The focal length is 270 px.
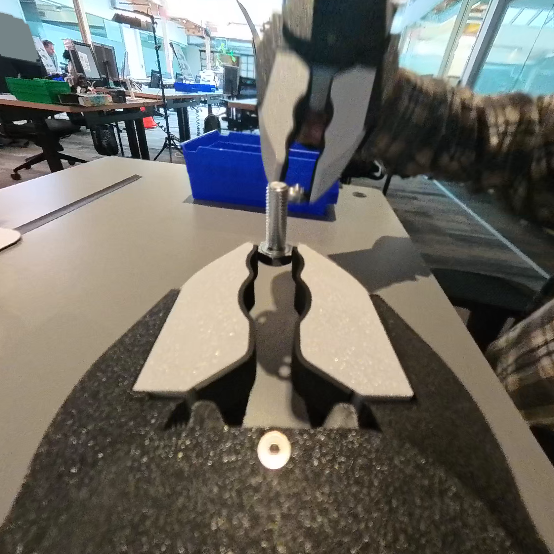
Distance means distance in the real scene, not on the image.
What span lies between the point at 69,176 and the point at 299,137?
1.941 feet

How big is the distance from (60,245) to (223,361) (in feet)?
1.34

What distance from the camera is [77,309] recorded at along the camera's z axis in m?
0.27

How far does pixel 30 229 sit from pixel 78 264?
139 millimetres

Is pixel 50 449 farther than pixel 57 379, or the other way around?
pixel 57 379

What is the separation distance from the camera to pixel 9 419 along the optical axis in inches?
7.28

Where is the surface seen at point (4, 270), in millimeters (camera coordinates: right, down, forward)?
(-315, -9, 309)

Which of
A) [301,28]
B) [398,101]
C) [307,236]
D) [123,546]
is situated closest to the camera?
[123,546]

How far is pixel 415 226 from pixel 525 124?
2323 mm

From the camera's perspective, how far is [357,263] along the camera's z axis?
387 millimetres

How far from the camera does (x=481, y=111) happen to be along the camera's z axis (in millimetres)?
299

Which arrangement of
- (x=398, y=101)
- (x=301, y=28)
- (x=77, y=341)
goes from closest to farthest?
(x=301, y=28) → (x=77, y=341) → (x=398, y=101)

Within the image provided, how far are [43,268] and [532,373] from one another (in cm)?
54.7

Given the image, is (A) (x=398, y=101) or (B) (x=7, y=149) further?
(B) (x=7, y=149)

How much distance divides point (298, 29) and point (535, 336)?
362mm

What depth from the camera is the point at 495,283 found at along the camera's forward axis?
1.489ft

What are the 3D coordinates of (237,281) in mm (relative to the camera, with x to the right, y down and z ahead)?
(-14, 1, 99)

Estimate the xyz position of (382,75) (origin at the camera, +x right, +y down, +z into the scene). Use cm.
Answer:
(6.8, -13.1, 16.8)

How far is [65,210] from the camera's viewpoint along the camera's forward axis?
44.4cm

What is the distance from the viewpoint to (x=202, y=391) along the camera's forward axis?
0.212 feet

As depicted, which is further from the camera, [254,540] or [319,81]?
[319,81]

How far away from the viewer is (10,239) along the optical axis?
354 mm

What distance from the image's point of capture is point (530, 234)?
241.1 centimetres
